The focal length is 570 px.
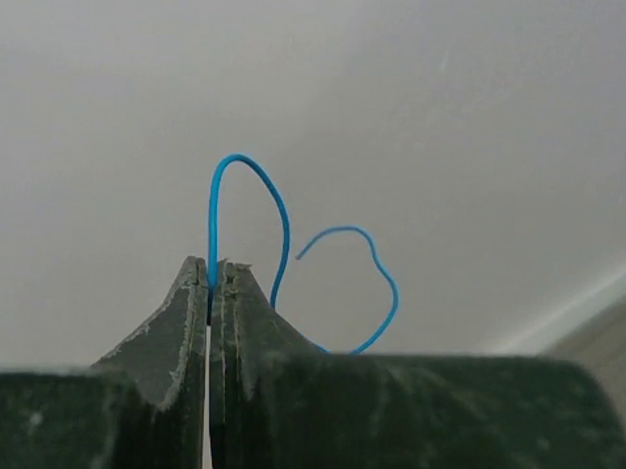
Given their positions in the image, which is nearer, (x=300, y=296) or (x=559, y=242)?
(x=300, y=296)

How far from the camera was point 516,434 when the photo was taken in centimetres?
3.5

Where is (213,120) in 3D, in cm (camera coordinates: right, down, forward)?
(-6.8, -7.8, 38.1)

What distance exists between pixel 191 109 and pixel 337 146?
0.127 metres

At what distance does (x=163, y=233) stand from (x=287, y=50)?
156 mm

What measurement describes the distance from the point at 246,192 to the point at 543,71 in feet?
0.971

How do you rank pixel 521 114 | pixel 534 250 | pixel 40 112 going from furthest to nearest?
pixel 534 250, pixel 521 114, pixel 40 112

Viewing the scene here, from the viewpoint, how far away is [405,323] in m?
0.596

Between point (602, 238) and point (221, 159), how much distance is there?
511 millimetres

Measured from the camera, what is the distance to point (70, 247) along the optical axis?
1.209 feet

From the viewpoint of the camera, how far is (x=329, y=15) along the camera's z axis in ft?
1.280

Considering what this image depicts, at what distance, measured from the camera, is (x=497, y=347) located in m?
0.708

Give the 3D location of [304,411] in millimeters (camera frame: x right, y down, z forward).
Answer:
(-1, 10, 34)

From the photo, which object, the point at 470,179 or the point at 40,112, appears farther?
the point at 470,179

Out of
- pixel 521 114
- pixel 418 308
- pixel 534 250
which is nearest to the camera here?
pixel 521 114

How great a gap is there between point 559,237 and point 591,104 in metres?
0.151

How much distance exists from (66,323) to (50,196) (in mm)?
102

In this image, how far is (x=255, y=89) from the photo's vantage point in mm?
387

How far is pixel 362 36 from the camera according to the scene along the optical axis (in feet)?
1.353

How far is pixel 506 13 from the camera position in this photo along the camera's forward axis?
0.474 metres

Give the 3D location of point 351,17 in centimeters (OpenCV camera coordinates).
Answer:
(2.7, -15.3, 40.1)

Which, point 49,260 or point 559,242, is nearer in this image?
point 49,260

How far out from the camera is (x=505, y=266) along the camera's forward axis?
63.9 cm
